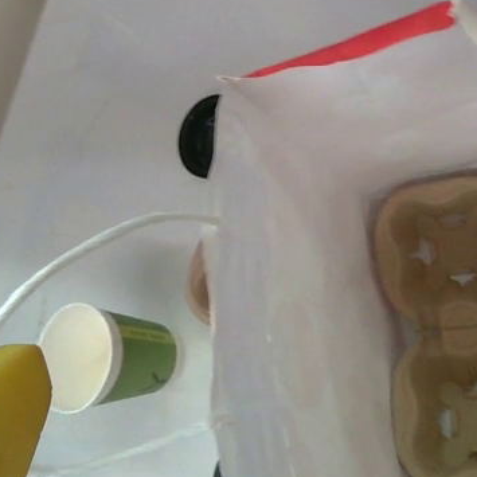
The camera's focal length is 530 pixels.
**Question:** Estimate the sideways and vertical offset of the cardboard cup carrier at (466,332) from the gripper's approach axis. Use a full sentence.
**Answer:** The alignment correction needed for the cardboard cup carrier at (466,332) in the gripper's frame is 4.5 in right and 7.5 in down.

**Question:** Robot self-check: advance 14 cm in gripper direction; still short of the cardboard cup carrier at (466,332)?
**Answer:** yes

